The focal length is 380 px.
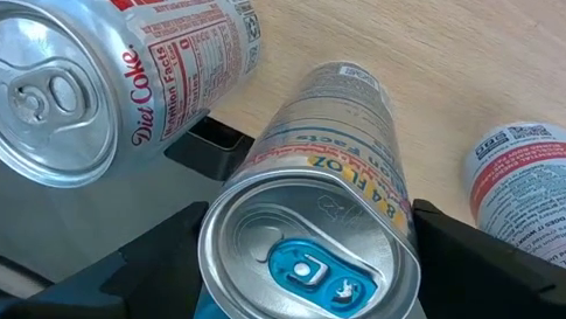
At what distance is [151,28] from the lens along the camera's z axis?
10.9cm

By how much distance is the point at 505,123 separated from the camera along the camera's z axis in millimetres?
199

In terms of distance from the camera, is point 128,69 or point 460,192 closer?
point 128,69

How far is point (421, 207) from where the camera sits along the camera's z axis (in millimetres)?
100

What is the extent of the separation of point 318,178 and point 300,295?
0.031 meters

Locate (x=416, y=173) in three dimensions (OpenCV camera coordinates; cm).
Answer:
(7.8, 0.8, 22.2)

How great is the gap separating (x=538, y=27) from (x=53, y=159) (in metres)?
0.209

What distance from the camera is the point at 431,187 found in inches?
8.79

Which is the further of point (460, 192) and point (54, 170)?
point (460, 192)

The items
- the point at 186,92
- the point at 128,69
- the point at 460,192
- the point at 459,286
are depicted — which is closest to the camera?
the point at 459,286

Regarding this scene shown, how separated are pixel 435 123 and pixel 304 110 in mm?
114

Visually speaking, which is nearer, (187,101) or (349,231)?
(349,231)

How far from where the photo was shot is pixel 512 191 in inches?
6.01

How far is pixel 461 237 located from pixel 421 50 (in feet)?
0.450

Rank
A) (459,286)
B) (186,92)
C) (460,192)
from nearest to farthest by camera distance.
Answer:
(459,286), (186,92), (460,192)

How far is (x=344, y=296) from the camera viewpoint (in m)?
0.092

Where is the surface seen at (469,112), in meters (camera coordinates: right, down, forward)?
(0.098, -0.025, 0.200)

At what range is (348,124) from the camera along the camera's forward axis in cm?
11.1

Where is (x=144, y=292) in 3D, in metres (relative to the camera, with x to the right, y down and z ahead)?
(-0.023, 0.023, 0.063)

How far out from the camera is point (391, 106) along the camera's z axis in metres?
0.208

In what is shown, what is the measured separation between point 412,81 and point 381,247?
0.443 ft

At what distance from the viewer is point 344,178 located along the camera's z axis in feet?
0.279

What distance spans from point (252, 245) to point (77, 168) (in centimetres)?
6.1
